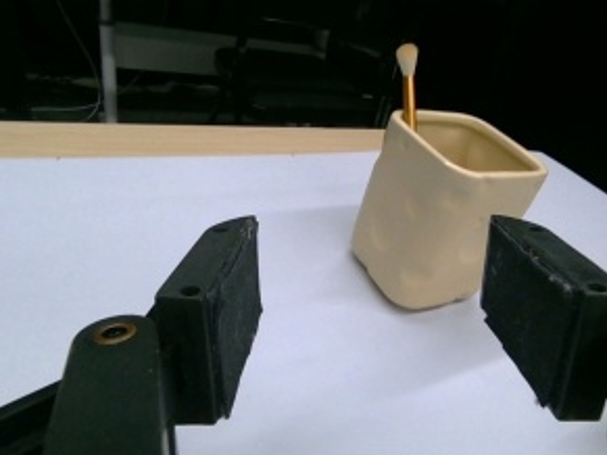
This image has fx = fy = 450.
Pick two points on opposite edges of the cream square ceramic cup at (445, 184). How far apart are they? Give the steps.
Real span ≈ 13.5 cm
Edges: (381, 289), (484, 122)
Span in pixels = √((484 − 381)² + (289 − 122)²) = 196 px
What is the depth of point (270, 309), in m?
0.28
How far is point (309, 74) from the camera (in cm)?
133.5
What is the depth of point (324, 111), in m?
1.21
